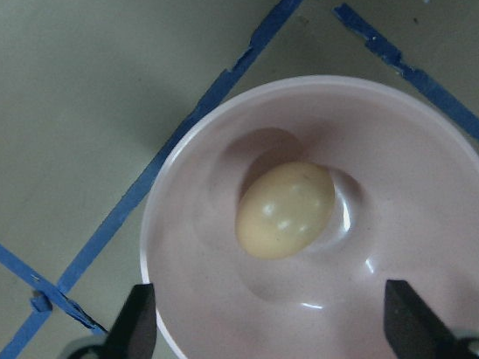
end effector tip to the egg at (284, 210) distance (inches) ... 2
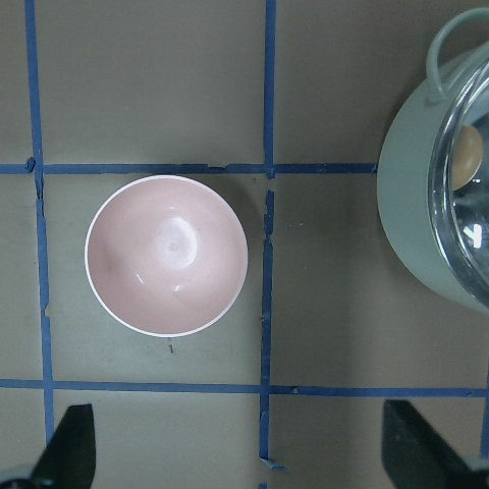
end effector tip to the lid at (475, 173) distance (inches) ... 14
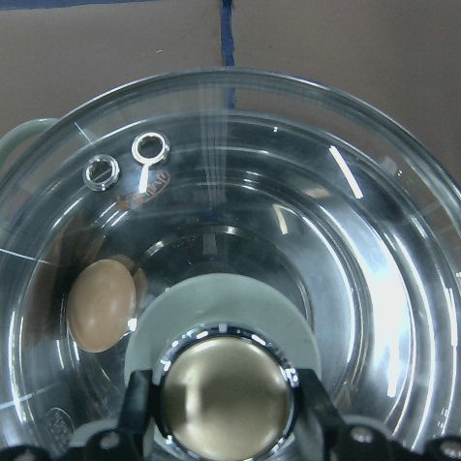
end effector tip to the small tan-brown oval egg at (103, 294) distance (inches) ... 5
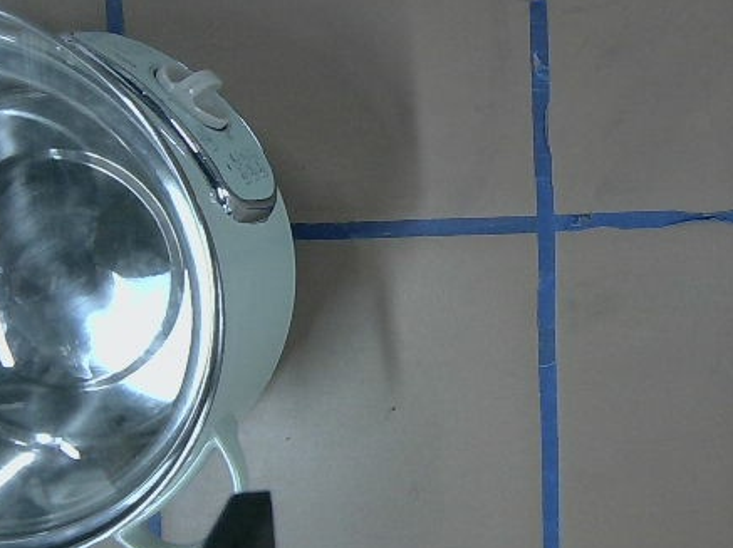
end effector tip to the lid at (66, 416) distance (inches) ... 13
